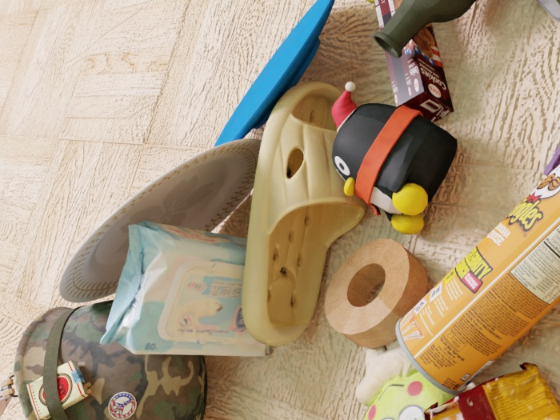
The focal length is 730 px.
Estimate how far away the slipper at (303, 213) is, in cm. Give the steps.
Edges: (313, 81), (285, 345)
Real size across the line of sight: about 25.1 cm
Size in the image = sqrt((313 - 285)^2 + (345 - 81)^2) = 265 px
Depth = focal length * real size / size in the image = 730 * 25.1 / 265 = 69.1 cm
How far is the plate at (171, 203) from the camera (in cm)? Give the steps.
Edges: (59, 283), (257, 157)
Real size across the line of sight: about 23.5 cm
Size in the image = sqrt((257 - 59)^2 + (283 - 157)^2) = 235 px
Depth = focal length * real size / size in the image = 730 * 23.5 / 235 = 73.0 cm
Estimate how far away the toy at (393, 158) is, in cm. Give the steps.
Edges: (331, 109), (452, 163)
Real size across the line of sight: about 11.9 cm
Size in the image = sqrt((452 - 331)^2 + (163 - 109)^2) = 133 px
Depth = focal length * real size / size in the image = 730 * 11.9 / 133 = 65.3 cm
